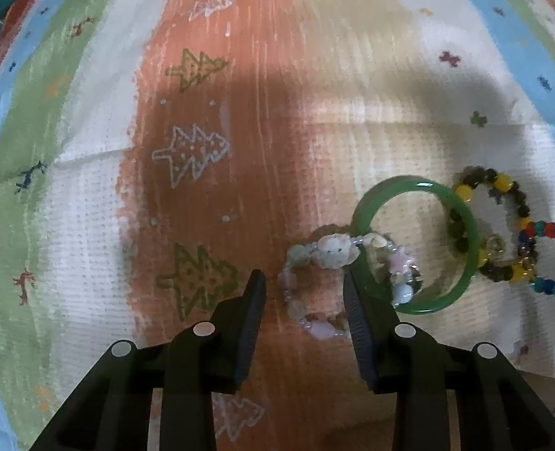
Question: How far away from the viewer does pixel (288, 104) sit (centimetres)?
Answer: 14.9

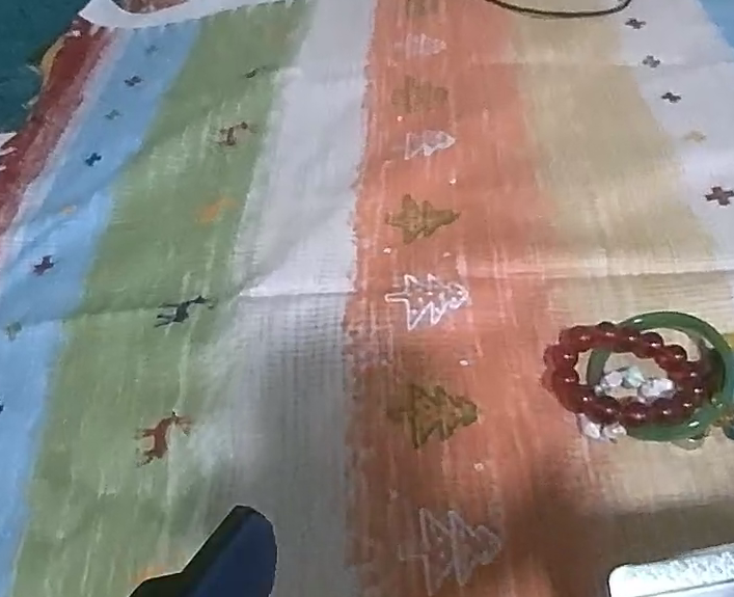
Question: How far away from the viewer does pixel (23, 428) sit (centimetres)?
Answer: 32.7

